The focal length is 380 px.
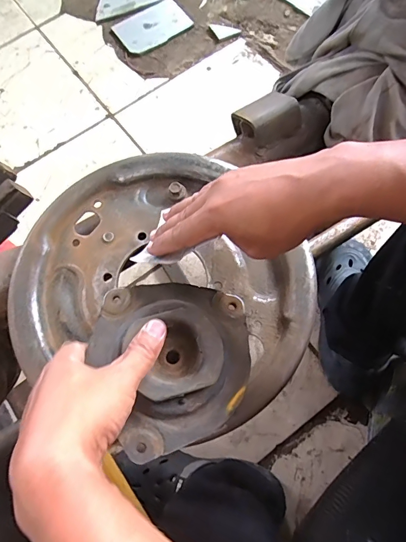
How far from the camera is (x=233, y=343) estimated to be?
332mm

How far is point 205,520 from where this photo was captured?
431 mm

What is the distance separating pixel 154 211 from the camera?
0.420 m

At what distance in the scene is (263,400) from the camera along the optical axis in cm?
34.1

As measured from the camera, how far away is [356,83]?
0.440 m

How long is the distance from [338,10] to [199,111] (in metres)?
0.488

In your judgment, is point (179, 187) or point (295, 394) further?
point (295, 394)

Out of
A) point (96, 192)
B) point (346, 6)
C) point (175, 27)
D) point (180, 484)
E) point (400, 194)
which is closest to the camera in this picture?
point (400, 194)

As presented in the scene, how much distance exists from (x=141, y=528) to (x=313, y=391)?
0.538 m

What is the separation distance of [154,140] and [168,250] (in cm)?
64.1

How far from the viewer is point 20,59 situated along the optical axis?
95.9 cm

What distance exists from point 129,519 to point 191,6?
1.167 metres

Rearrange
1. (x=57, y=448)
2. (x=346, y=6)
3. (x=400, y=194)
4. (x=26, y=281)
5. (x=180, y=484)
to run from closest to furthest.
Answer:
1. (x=57, y=448)
2. (x=400, y=194)
3. (x=26, y=281)
4. (x=346, y=6)
5. (x=180, y=484)

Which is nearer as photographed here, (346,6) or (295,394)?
(346,6)

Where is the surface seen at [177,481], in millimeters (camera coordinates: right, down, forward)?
(-37, 308, 561)

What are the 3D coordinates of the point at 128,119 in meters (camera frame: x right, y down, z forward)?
(-0.175, -0.355, 0.897)

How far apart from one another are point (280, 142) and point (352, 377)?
0.387 m

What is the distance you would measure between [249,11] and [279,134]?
0.735 metres

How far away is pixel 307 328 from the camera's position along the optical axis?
359mm

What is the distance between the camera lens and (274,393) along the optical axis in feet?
1.122

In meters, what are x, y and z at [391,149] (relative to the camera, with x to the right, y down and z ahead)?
(0.127, -0.082, 0.259)

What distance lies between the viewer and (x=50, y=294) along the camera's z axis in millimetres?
393

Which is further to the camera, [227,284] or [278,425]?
[278,425]
